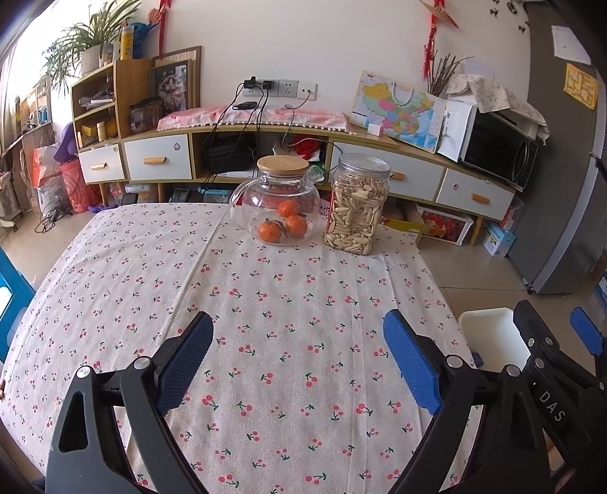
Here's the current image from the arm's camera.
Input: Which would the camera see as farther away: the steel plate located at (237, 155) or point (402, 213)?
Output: Not visible
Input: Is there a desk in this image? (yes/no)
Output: Yes
